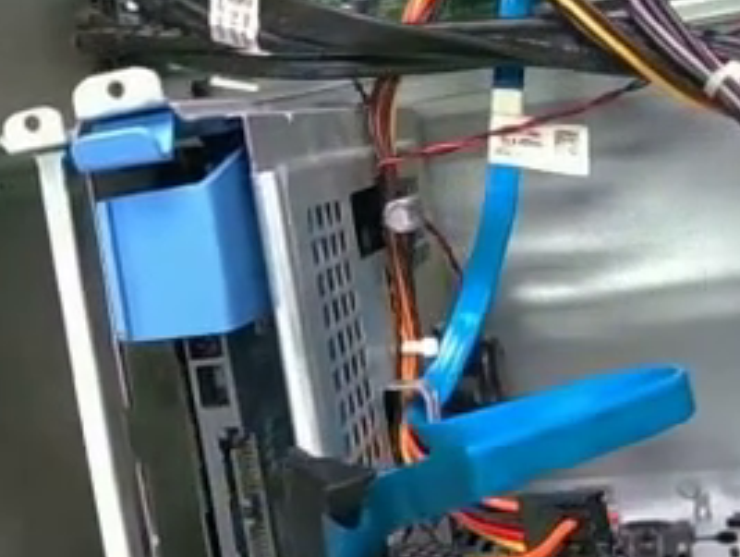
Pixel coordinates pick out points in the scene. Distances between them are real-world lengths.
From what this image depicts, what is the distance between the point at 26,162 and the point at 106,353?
4.0 cm

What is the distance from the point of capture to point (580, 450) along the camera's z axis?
0.543 ft

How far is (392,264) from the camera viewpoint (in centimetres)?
27.1

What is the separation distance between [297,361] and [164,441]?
2.9 cm

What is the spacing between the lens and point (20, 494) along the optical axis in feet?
0.89

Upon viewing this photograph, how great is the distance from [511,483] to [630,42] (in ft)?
0.43

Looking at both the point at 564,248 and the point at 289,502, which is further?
the point at 564,248

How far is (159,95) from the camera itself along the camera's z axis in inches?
7.39

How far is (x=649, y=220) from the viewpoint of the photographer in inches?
12.94

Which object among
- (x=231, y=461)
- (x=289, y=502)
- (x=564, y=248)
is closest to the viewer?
(x=289, y=502)

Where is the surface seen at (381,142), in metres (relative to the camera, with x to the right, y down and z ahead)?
(0.003, -0.033, 0.268)

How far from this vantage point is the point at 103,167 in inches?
7.51

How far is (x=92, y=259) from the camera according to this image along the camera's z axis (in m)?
0.20

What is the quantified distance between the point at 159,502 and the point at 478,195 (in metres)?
0.16

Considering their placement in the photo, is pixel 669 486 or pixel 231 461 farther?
pixel 669 486

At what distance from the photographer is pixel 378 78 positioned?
0.27 m

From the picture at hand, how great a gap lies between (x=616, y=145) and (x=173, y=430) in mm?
178

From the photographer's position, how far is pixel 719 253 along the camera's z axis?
0.33 m

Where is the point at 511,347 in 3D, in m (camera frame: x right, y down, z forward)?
(0.043, 0.021, 0.345)

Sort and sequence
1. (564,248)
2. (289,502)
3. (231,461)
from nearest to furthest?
1. (289,502)
2. (231,461)
3. (564,248)

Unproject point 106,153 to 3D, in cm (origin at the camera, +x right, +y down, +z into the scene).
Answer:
(-4.6, -2.2, 18.9)

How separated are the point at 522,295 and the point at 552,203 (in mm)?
30
